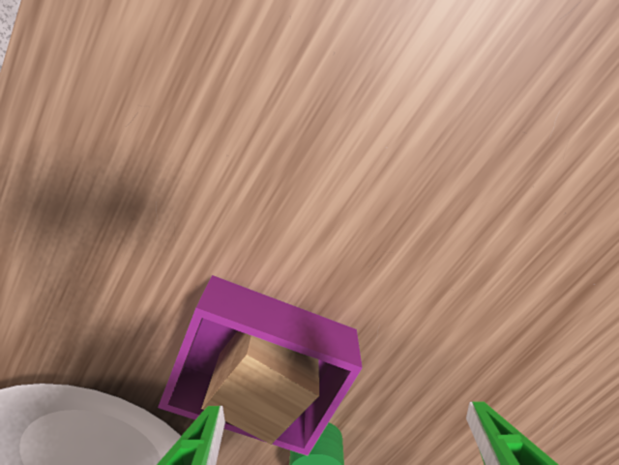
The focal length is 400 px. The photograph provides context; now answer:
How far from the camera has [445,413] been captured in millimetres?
307

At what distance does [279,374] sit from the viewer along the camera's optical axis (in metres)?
0.227

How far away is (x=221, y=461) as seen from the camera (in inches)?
13.08

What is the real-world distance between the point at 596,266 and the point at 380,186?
150 millimetres

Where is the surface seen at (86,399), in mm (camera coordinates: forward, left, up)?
(289, 161, -120)

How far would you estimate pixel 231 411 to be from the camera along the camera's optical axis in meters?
0.238

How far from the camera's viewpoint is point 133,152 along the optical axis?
0.761 feet

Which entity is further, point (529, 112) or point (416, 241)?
point (416, 241)

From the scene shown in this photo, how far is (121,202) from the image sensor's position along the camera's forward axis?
24.4cm

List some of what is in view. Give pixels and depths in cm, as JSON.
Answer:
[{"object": "cylinder", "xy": [323, 449], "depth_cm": 28.8}, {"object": "tray", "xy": [271, 328], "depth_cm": 23.9}, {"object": "block", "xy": [262, 386], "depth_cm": 23.0}]

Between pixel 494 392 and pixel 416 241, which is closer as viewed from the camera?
pixel 416 241

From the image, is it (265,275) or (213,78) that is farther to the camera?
(265,275)

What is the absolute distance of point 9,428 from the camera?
31.0cm

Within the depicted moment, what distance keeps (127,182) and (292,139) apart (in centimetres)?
10.2

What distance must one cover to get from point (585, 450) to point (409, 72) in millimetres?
326

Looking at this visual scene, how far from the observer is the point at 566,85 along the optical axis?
0.214m

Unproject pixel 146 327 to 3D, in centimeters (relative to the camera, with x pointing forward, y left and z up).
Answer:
(28.0, 11.4, -6.7)

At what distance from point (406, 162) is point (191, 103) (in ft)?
0.410
